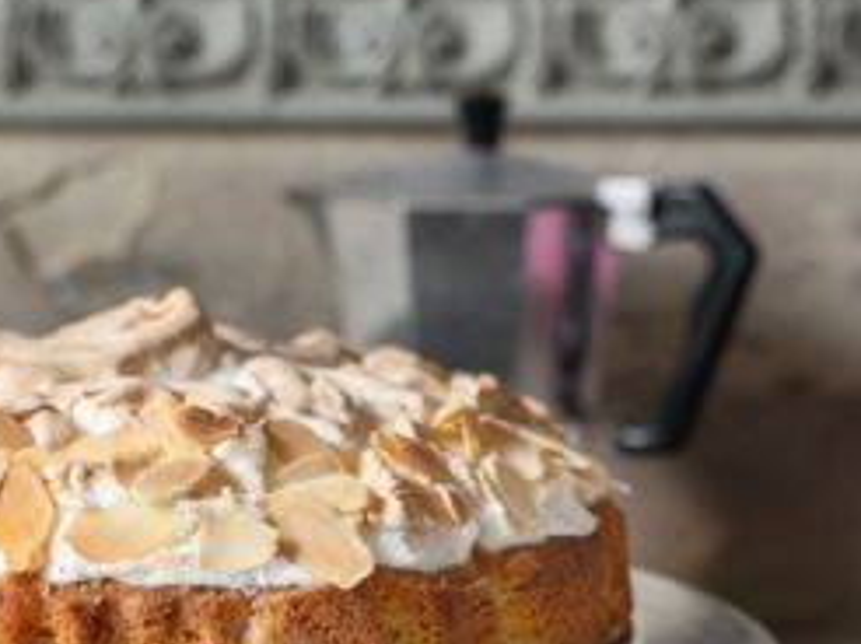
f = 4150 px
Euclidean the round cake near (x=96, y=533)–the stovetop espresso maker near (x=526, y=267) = 0.386 meters.
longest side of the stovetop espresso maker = 0.143 meters.
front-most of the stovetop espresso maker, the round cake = The round cake.
